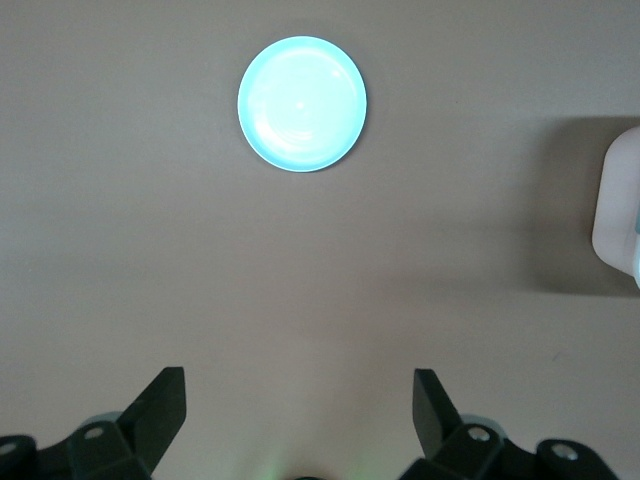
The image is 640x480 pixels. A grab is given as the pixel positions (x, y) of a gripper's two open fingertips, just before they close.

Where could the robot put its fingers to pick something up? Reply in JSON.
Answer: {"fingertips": [[317, 92], [355, 55]]}

